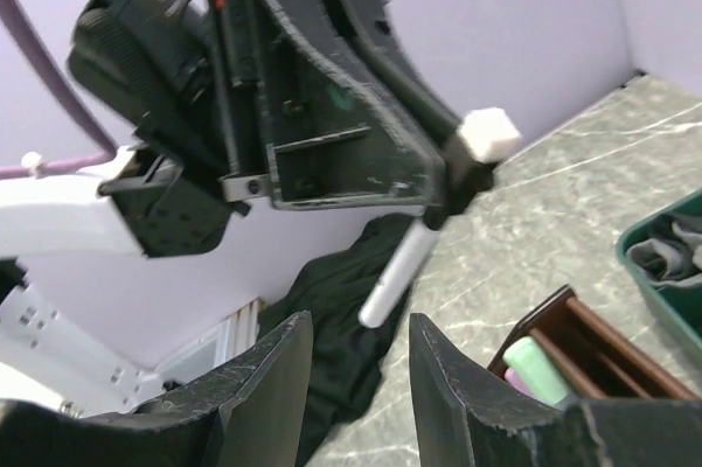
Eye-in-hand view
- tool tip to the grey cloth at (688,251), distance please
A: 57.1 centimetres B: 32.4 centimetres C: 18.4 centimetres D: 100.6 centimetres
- B
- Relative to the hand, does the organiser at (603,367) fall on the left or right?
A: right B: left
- A
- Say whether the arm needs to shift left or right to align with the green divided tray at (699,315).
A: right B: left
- A
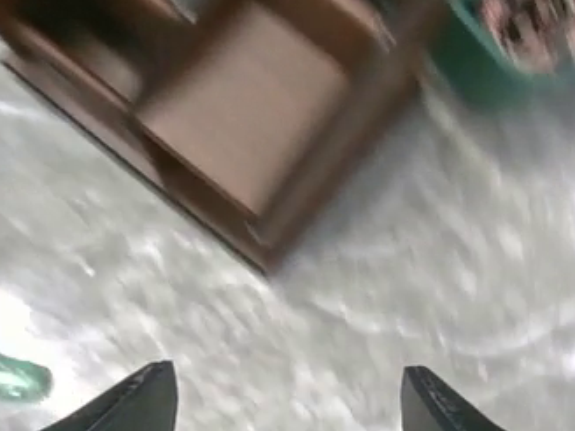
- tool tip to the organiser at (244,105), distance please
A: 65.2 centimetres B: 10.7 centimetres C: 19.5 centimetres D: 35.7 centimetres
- C
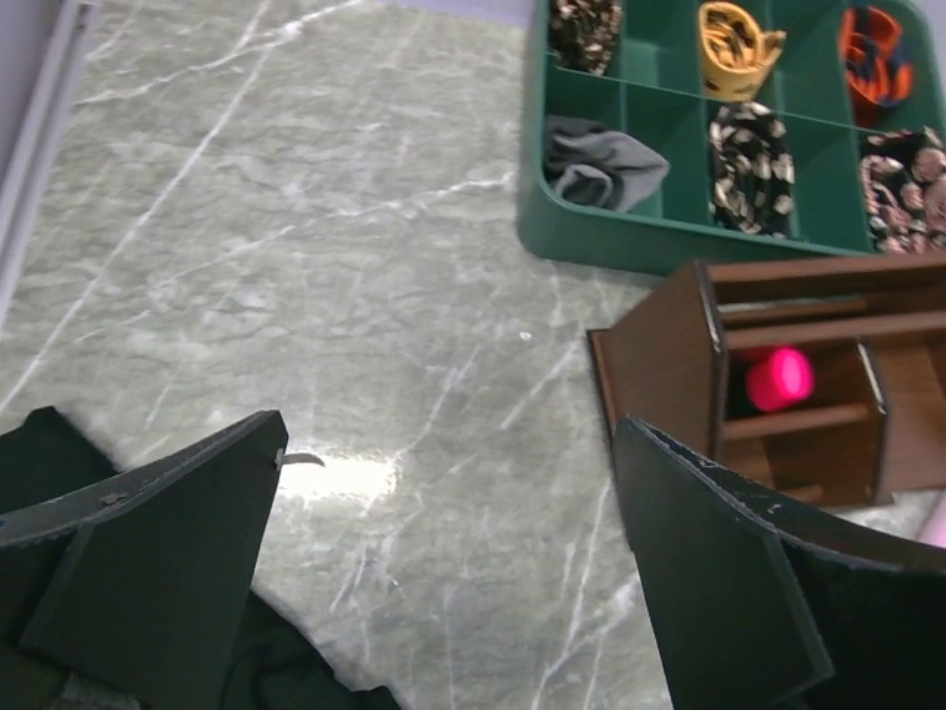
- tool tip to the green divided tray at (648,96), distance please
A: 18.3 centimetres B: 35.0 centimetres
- B
